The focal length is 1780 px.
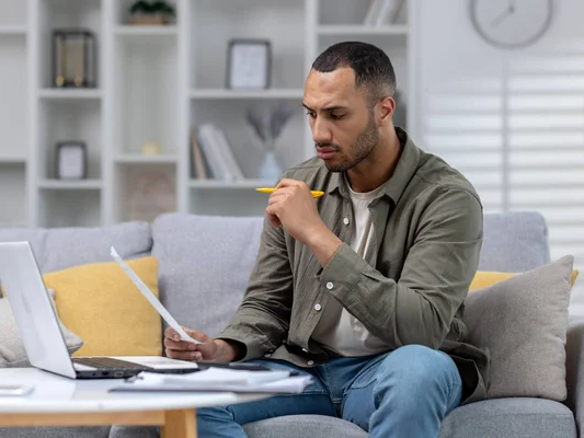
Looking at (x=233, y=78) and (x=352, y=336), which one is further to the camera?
(x=233, y=78)

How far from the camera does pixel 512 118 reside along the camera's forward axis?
24.5 feet

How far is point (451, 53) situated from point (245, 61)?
0.93 m

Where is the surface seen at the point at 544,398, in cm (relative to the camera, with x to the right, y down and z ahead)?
(56, 40, 393)

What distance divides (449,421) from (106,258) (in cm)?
155

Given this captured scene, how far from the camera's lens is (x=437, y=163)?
3.90m

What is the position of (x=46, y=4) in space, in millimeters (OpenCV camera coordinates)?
(-1083, -945, 7867)

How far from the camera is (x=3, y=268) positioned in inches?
113

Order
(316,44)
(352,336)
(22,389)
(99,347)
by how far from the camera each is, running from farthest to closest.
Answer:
(316,44) > (99,347) > (352,336) > (22,389)

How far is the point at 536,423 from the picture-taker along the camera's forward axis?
370cm

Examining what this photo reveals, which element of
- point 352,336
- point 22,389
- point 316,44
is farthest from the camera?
point 316,44

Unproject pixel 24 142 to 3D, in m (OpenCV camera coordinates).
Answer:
(-1.22, -0.35, 8.11)

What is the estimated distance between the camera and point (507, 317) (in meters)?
4.11

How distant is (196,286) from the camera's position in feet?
15.7

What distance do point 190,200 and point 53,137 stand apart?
0.78 meters

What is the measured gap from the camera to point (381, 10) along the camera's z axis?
24.7 ft

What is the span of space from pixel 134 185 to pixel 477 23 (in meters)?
1.73

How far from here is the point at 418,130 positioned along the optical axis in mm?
7473

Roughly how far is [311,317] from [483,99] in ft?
12.7

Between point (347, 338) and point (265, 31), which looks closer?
point (347, 338)

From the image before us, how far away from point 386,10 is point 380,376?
177 inches

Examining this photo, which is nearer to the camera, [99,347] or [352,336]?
[352,336]

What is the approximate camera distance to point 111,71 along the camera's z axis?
301 inches
